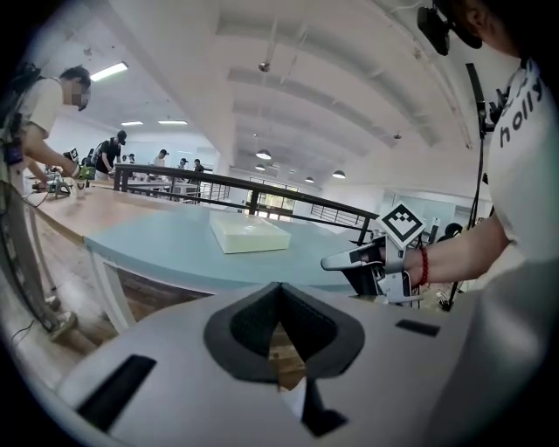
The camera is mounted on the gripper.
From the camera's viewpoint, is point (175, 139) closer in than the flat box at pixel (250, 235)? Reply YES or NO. NO
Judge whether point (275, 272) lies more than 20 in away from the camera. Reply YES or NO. NO
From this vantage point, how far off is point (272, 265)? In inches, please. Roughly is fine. Approximately 14 in
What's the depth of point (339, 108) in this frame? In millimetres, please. Approximately 2663 mm
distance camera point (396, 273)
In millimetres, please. Approximately 159 mm
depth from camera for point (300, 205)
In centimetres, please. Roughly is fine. Approximately 781 cm
